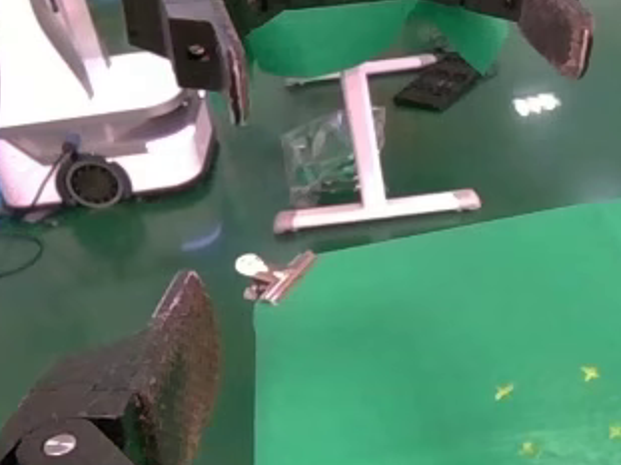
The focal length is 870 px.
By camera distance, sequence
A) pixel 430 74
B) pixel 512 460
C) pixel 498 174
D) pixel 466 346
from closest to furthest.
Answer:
pixel 512 460 < pixel 466 346 < pixel 498 174 < pixel 430 74

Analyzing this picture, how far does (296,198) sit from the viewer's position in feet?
8.008

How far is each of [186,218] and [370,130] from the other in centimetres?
60.3

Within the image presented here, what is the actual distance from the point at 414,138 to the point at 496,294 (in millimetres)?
1821

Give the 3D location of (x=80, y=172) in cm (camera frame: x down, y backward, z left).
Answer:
(-16.0, -245.3, 60.2)

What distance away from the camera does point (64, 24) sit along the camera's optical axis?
246.4 cm

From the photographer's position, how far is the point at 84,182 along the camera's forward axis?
247.2 centimetres

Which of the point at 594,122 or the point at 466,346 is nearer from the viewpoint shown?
the point at 466,346

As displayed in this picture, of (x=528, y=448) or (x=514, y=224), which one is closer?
(x=528, y=448)

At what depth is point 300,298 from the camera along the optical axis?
30.48 inches

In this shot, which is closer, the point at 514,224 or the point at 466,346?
the point at 466,346

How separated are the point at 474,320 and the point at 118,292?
160.0 cm

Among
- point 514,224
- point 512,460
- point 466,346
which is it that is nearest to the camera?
point 512,460

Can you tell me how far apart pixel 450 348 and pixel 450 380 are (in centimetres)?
3.6

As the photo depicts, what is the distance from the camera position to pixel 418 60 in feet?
10.143

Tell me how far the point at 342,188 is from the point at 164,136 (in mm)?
514

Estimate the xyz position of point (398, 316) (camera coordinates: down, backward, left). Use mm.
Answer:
(70, -725, -75)

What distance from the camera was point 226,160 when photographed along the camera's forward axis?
2.706 meters

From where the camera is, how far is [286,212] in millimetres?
2299

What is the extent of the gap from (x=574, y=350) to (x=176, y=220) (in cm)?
188.9

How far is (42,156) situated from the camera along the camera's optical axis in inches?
95.81

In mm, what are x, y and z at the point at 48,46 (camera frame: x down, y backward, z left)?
(-482, -2390, 666)

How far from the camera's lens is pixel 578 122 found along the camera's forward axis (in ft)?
8.024
